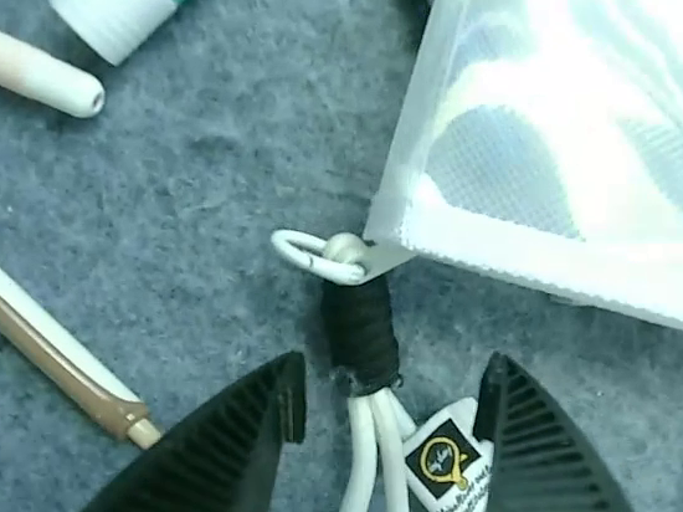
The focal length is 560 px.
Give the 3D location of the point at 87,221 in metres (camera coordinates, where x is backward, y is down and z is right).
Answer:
(-0.146, -0.009, -0.066)

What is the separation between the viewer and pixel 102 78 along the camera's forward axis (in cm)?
14.5

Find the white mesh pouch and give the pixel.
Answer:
(578, 127)

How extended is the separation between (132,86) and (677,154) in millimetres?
140

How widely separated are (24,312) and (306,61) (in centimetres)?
9.3

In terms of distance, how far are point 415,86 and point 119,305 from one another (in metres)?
0.094

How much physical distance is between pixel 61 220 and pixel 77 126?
0.025 meters

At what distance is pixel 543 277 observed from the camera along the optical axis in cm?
12.3

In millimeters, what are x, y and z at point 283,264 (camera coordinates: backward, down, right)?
(-145, 2, -15)

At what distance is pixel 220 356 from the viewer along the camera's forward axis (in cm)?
14.5

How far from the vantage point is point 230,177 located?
0.144 meters

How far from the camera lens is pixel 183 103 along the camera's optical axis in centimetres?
14.5

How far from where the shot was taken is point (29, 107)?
0.478 ft

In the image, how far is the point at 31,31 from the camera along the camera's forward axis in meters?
0.145

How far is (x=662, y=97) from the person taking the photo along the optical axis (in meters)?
0.143
